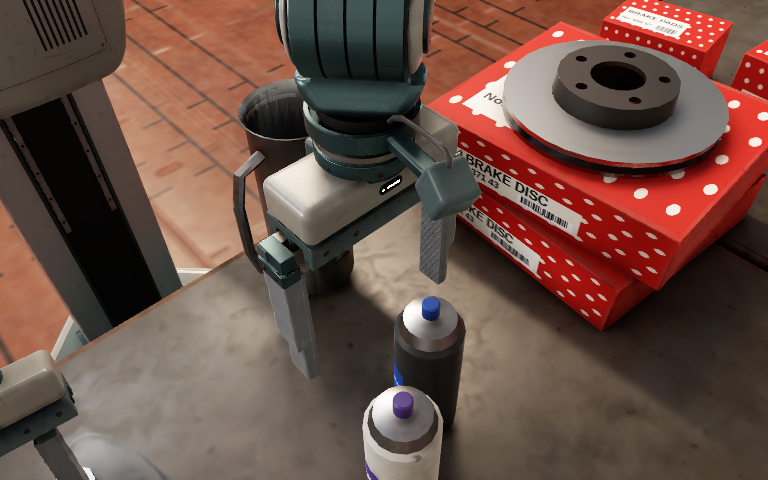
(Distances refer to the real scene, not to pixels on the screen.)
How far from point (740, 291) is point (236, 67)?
8.191 ft

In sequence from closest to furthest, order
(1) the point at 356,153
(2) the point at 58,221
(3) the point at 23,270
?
(1) the point at 356,153, (2) the point at 58,221, (3) the point at 23,270

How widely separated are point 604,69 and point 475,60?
2.124 meters

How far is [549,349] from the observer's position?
0.713 meters

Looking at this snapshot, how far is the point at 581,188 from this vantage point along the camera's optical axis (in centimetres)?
67.6

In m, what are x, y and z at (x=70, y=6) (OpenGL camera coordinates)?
(-0.402, 0.299, -0.808)

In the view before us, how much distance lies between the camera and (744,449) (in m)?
0.627

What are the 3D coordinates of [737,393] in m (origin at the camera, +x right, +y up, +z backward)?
(0.376, -0.163, -0.670)

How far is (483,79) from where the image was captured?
0.826 metres

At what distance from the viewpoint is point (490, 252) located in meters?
0.817

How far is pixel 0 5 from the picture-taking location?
75.2cm

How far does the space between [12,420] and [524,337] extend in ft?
1.666

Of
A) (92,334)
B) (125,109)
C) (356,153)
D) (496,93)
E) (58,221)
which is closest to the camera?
(356,153)

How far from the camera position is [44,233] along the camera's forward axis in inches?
46.19

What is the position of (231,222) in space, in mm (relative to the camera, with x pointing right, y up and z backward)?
(-521, 60, -2153)

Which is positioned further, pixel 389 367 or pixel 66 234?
pixel 66 234

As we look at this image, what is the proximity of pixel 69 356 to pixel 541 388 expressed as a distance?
1.743 feet

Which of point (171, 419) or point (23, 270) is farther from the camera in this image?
point (23, 270)

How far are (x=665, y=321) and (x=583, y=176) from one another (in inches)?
8.04

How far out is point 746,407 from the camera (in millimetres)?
659

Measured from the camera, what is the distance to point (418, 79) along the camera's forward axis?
35.1cm

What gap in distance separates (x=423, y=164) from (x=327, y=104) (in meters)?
0.065

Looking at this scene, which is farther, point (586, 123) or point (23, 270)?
point (23, 270)
